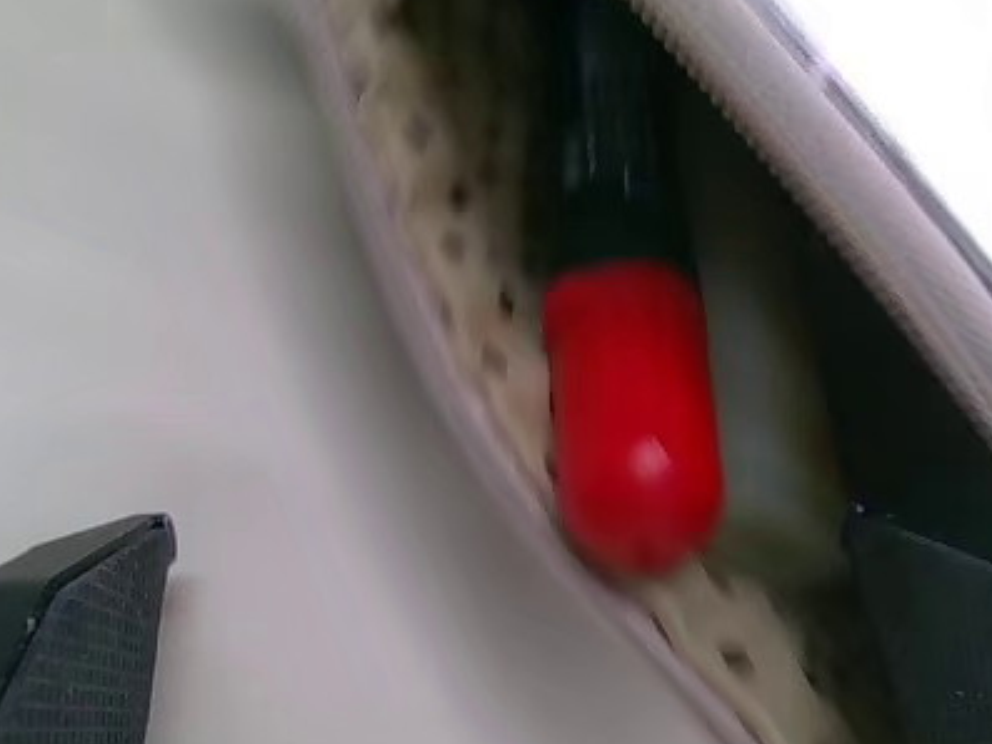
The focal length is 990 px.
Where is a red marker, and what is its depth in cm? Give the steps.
Location: (623, 315)
Edges: (552, 281), (689, 268)
Size in the image = √((689 − 552)² + (281 − 268)²) = 138 px
True size ≈ 1.5 cm
Distance = focal length × true size ÷ size in the image = 990 × 1.5 ÷ 138 = 10.8 cm
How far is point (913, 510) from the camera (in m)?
0.089
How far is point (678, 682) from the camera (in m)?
0.095
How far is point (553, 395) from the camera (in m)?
0.103
